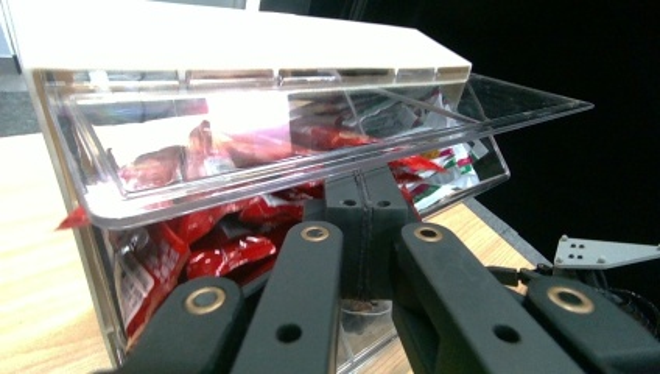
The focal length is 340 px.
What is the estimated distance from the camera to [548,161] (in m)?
1.156

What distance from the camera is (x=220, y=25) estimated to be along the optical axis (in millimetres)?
175

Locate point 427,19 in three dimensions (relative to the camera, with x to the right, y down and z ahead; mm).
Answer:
(378, -653, 1309)

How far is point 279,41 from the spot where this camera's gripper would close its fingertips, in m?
0.114

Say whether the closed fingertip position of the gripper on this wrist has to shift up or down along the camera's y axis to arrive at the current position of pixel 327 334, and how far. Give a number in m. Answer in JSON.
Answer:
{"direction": "down", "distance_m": 0.020}

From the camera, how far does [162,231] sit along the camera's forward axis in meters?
0.090

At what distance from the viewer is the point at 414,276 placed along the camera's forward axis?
0.228 ft

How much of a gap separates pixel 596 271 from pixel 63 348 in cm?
48.0

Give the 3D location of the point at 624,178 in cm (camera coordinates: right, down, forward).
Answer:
(87.6, -2.7, 99.6)

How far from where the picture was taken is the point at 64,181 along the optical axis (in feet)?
0.393

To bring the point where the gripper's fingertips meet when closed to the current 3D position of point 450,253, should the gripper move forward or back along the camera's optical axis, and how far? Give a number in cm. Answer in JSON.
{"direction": "back", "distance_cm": 4.1}

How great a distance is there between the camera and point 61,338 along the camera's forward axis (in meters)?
0.267

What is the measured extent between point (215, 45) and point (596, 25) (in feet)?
3.828

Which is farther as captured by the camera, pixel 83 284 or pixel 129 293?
pixel 83 284

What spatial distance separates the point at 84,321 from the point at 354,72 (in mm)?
294

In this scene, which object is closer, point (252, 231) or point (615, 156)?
point (252, 231)

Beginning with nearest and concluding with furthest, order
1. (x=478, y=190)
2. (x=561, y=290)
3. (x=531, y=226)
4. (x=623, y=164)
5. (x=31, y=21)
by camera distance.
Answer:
(x=561, y=290)
(x=31, y=21)
(x=478, y=190)
(x=623, y=164)
(x=531, y=226)

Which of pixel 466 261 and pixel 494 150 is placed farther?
pixel 494 150

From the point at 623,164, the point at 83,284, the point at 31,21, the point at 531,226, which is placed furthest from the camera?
the point at 531,226

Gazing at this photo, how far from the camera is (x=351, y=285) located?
93mm

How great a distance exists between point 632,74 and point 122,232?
122.8 centimetres

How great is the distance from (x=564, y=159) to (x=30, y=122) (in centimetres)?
188.3

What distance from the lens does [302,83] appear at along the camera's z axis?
182mm

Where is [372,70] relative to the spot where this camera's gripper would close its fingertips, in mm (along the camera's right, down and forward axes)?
(17, -74, 98)

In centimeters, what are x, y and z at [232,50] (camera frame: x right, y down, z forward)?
(-4.6, -6.4, 15.8)

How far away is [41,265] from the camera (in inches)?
11.81
